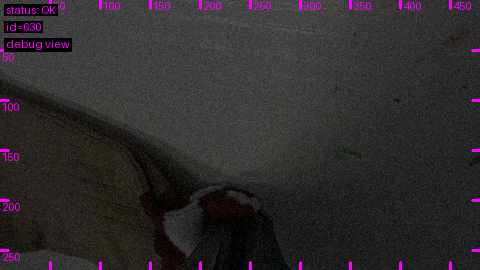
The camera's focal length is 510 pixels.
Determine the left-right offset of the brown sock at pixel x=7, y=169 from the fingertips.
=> Left 8.7 cm
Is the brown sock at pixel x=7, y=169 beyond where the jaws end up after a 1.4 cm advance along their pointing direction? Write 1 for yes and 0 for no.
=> 1
